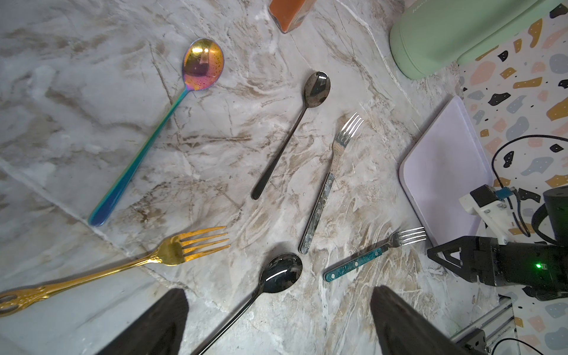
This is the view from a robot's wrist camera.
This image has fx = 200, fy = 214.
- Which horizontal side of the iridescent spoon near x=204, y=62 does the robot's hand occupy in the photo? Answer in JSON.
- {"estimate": "right"}
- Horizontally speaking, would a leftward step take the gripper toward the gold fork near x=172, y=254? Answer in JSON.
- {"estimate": true}
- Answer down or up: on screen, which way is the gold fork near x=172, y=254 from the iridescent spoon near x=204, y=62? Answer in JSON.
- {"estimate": "down"}
